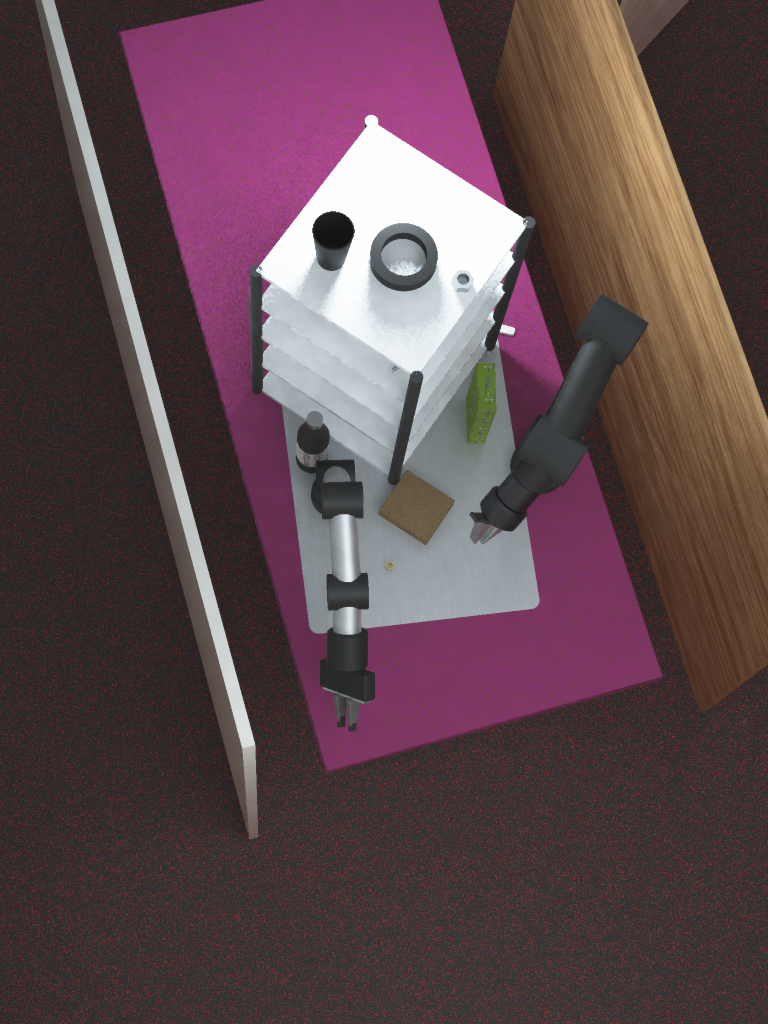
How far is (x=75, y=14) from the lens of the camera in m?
4.487

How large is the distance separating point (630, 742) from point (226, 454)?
1.120 metres

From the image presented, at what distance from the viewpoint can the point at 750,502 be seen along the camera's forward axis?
3.411 meters

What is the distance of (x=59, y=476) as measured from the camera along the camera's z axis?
4.157m

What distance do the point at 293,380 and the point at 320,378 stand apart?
50 millimetres

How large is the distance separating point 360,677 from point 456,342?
1.965 feet

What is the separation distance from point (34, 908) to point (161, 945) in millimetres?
281

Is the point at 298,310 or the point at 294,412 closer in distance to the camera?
the point at 298,310

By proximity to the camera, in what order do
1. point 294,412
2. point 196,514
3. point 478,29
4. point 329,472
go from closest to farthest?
point 329,472 < point 294,412 < point 196,514 < point 478,29

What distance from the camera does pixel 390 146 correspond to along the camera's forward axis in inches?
121.15

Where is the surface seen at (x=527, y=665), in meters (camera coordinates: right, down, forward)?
(0.268, 0.286, 3.420)

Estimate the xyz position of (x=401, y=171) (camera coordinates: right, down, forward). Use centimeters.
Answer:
(2.9, -57.0, 306.5)

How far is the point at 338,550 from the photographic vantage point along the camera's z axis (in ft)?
10.297

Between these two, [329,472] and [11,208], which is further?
[11,208]

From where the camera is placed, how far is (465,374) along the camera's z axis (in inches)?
140.22

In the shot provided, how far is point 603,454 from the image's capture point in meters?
4.253

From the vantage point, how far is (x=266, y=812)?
156.49 inches
